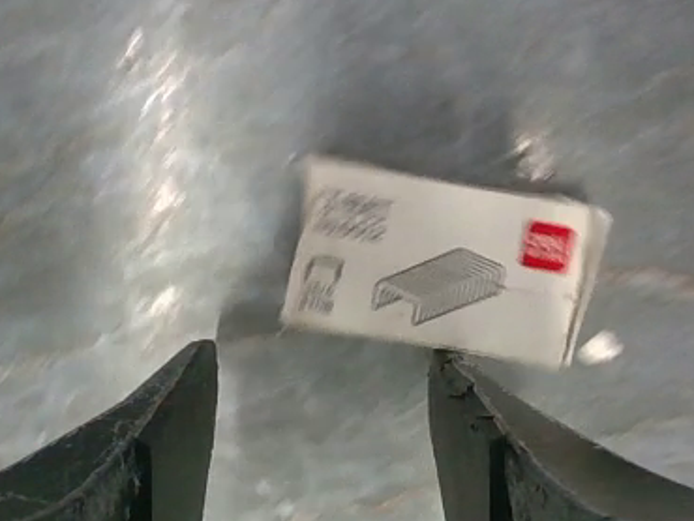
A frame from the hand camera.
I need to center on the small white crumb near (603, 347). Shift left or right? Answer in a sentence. In the photo, the small white crumb near (603, 347) is found to the right of the gripper.
